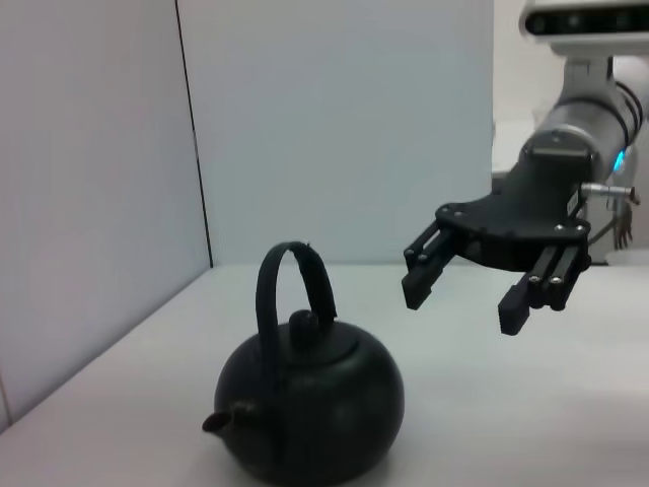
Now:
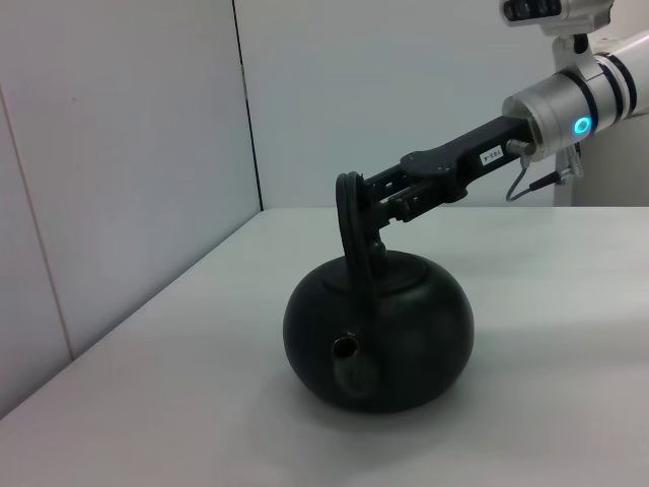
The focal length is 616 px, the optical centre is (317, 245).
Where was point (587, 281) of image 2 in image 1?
[519, 339]
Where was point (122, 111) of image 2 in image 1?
[70, 172]
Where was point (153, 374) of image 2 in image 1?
[92, 439]
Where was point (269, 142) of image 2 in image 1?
[219, 200]
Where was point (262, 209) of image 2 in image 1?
[211, 266]
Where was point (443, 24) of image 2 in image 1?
[384, 95]
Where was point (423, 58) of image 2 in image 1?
[366, 125]
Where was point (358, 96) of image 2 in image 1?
[306, 159]
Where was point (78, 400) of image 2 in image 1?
[14, 466]
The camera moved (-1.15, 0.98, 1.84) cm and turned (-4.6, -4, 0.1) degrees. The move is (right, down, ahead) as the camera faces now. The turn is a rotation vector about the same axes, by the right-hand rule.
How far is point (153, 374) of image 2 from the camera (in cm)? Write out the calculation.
Match in image 1: (92, 439)
Lens distortion: small
With the camera's turn undone = (92, 439) rotated by (4.6, 4, -0.1) degrees = (144, 383)
Disparity in x = 144 - 153 = -9 px, too small to triangulate
Estimated depth ~ 50.7 cm
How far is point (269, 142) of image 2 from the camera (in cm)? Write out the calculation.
Match in image 1: (219, 200)
Lens distortion: small
With the camera's turn undone = (219, 200) rotated by (4.6, 4, -0.1) degrees = (262, 151)
Disparity in y = 151 - 142 = 9 px, too small to triangulate
Estimated depth ~ 87.1 cm
